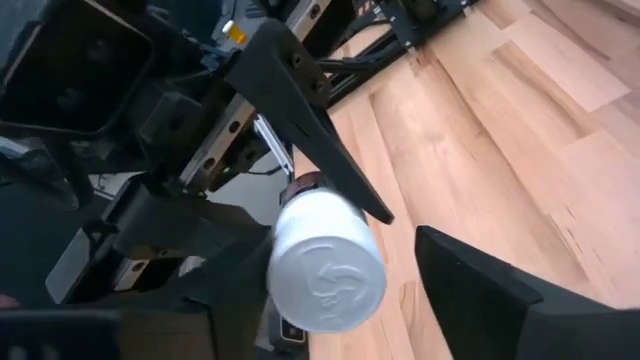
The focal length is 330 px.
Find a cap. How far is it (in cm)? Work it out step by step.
Position in the image: (327, 265)
Edges: (267, 289), (373, 237)
Size in pixels = √((373 − 267)² + (289 − 237)²) = 118 px
Real size ≈ 3.2 cm
Distance = focal length × real size / size in pixels = 330 × 3.2 / 118 = 8.9 cm
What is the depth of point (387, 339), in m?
0.383
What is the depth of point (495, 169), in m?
0.396
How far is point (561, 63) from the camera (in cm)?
40.5
